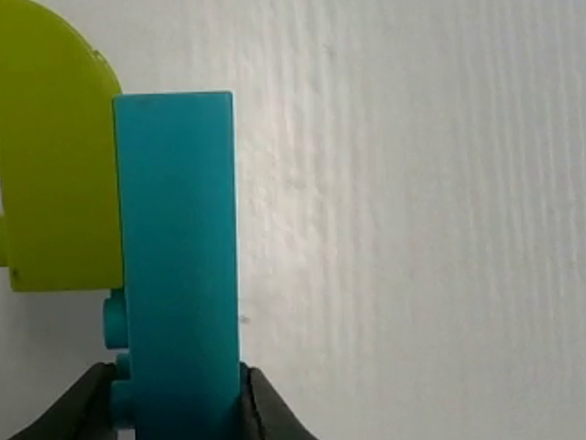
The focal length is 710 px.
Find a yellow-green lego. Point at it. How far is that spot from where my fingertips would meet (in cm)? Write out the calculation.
Where the fingertips would meet: pixel (177, 385), depth ≈ 14.9 cm
Yellow-green lego: pixel (45, 141), depth ≈ 11.3 cm
Ahead = object depth - fingertip depth = 11.3 - 14.9 = -3.6 cm
Right of the fingertips ≈ -2.0 cm
Down from the fingertips ≈ -4.3 cm
Straight-line distance = √(ahead² + right² + down²) = √((-3.6)² + (-2.0)² + (-4.3)²) = 6.0 cm
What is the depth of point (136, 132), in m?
0.114
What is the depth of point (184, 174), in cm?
11.6
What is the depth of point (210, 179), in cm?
11.7
